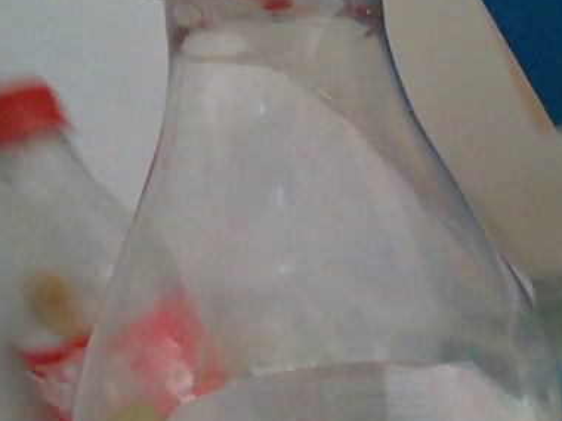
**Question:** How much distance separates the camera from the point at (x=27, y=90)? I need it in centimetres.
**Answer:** Somewhere near 20.0 centimetres.

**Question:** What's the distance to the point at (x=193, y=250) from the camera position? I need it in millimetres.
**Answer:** 57 millimetres.

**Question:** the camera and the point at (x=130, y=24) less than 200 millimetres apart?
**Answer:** nope

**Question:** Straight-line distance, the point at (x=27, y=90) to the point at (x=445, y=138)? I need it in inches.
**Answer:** Close to 16.1 inches.

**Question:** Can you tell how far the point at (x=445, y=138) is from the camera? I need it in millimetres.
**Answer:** Close to 531 millimetres.

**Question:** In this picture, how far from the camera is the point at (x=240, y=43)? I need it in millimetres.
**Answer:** Around 62 millimetres.

